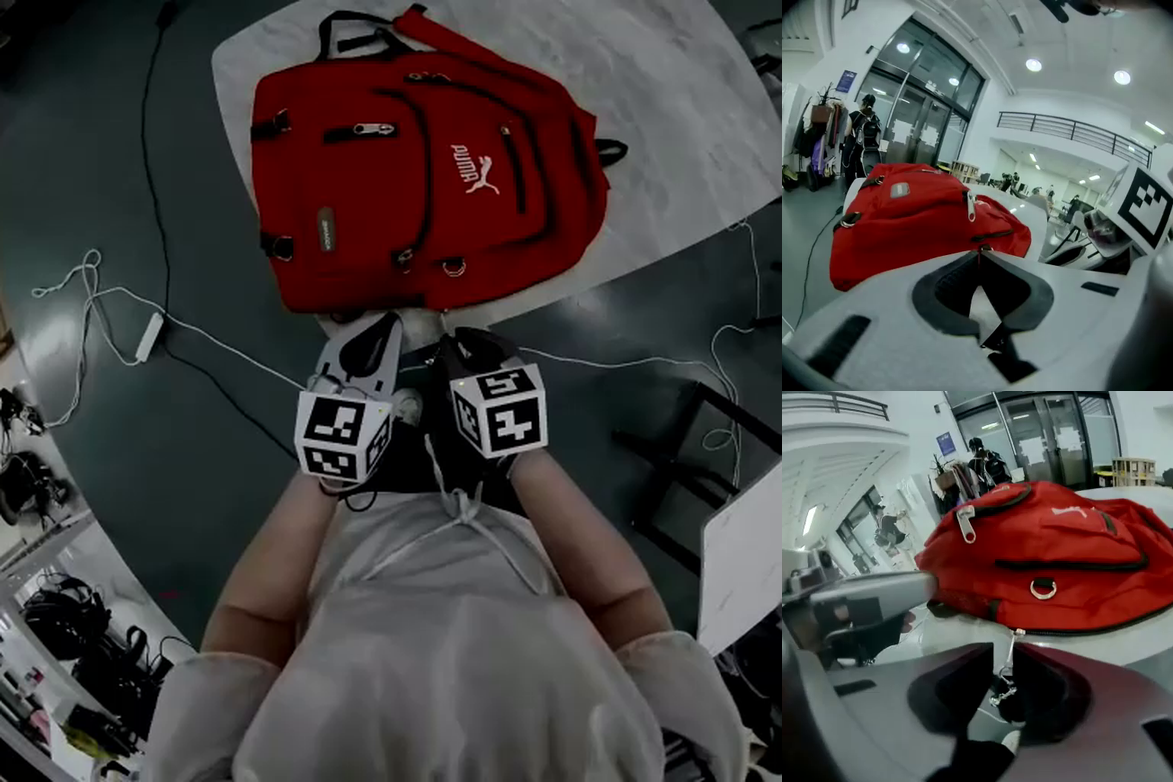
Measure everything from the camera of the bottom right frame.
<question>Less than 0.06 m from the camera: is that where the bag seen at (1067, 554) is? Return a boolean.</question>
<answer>false</answer>
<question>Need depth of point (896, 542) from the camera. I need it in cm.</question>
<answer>237.2 cm</answer>
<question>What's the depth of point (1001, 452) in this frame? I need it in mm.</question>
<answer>2035 mm</answer>
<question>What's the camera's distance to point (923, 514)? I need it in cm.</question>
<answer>261.3 cm</answer>
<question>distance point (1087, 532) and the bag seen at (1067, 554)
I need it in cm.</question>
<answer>4.4 cm</answer>
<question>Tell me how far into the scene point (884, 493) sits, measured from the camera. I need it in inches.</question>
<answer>102.4 in</answer>
